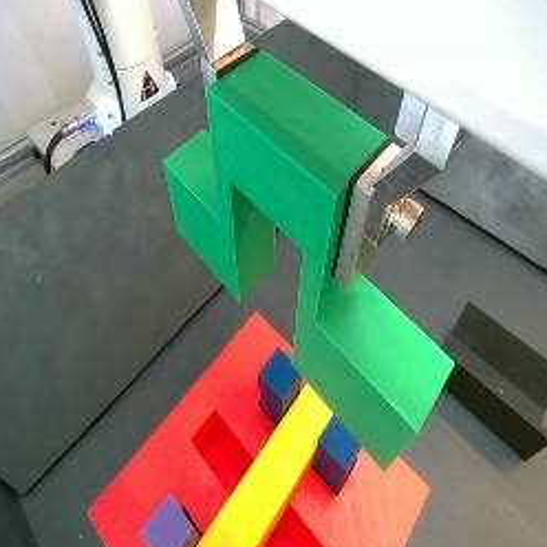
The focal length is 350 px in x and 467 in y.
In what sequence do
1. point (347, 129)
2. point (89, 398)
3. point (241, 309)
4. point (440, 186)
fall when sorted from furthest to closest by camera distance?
point (440, 186), point (241, 309), point (89, 398), point (347, 129)

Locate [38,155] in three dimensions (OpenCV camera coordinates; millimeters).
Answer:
(-488, -184, 702)

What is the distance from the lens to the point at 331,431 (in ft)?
0.984

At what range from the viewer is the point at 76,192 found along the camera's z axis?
1.307 ft

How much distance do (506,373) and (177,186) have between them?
17.13 inches

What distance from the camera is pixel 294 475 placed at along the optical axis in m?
0.308

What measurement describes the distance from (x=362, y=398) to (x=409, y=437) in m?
0.023

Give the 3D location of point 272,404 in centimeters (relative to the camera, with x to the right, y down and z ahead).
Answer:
(-0.1, 9.6, 33.6)

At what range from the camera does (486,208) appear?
55.1cm

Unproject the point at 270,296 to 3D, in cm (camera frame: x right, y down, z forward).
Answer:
(-0.5, 2.5, 50.4)

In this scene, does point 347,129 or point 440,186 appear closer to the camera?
point 347,129

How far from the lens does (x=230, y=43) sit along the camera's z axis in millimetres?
148

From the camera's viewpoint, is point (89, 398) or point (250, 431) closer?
point (250, 431)

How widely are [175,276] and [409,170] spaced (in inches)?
15.89

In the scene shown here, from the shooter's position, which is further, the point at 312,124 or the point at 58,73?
the point at 58,73

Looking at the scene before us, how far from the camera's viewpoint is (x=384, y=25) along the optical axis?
0.226ft

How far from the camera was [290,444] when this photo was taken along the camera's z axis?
32.0 centimetres

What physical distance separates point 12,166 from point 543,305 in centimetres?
94.8

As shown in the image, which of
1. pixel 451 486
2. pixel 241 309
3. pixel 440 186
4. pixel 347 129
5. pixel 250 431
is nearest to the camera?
pixel 347 129

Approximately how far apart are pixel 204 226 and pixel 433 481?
341 millimetres

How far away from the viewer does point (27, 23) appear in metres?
0.709

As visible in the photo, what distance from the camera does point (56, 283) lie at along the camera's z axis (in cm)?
38.7

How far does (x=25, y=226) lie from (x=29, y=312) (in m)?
0.071
